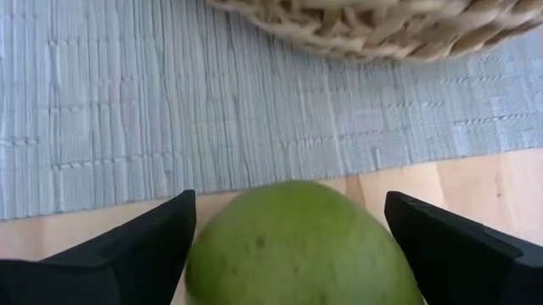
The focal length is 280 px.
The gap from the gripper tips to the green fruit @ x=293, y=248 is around 1.5 in.
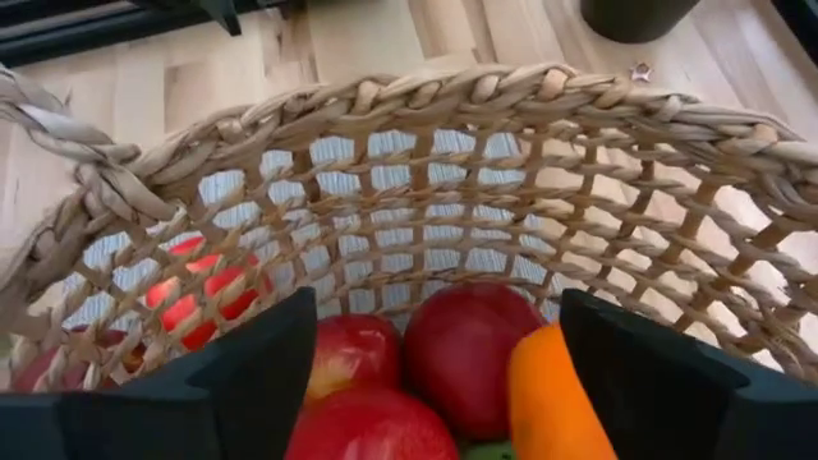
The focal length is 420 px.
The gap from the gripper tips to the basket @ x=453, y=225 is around 4.7 in.
